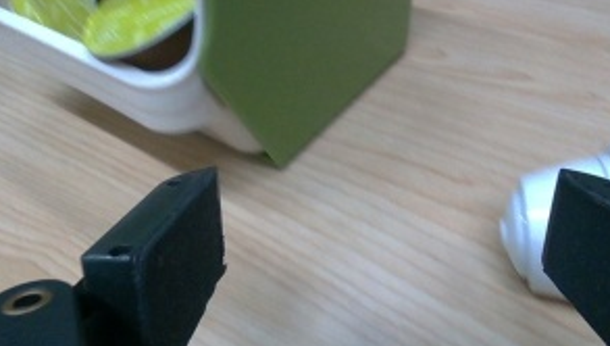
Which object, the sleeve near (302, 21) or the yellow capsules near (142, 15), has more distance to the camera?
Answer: Of the two, the sleeve near (302, 21) and the yellow capsules near (142, 15), the farther is the sleeve.
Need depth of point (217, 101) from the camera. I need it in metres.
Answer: Relative to the camera, point (217, 101) sits at a depth of 0.151m.
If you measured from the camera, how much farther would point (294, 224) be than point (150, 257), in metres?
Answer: How much farther point (294, 224) is than point (150, 257) from the camera: 0.108m.
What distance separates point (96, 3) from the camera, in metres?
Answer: From the viewpoint of this photo, point (96, 3) is 0.161m away.
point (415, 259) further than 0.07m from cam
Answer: Yes.
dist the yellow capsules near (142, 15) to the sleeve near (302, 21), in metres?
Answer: A straight line from the yellow capsules near (142, 15) to the sleeve near (302, 21) would be 0.056m long.
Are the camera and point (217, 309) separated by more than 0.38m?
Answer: No.
